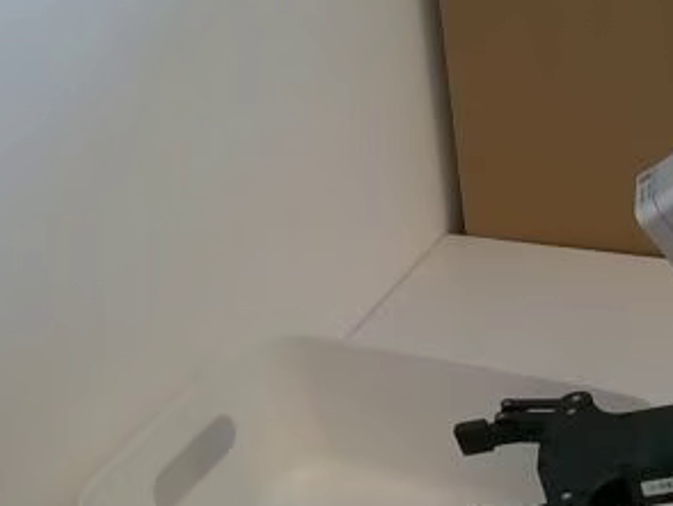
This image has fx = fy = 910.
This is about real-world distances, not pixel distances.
- distance from point 317,108 to point 559,14?
- 24.0 centimetres
- What's the distance from my viewpoint to point 339,257?
- 80.8 centimetres
- Is point 358,385 nearer the camera than point 559,14 is?
- Yep
